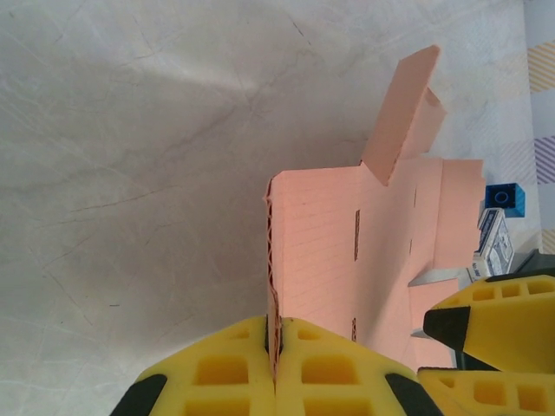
**Question:** Say the depth of the box at (329, 251). Use centimetres.
**Answer:** 14.5 cm

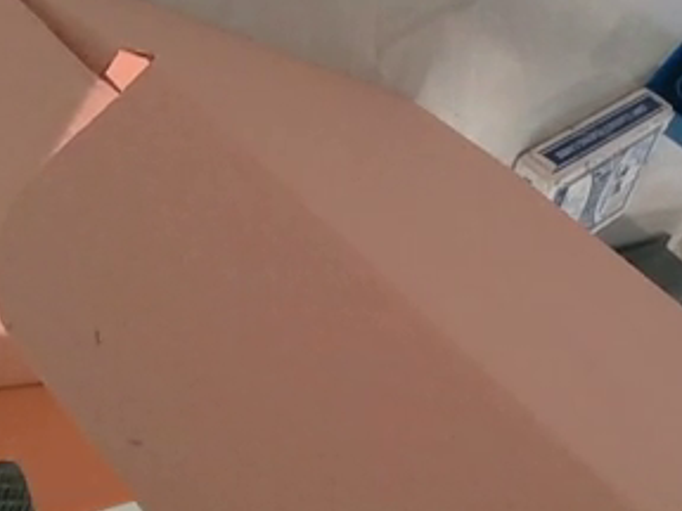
**Question:** Say the depth of pixel (358, 453). Use centimetres.
**Answer:** 10.1 cm

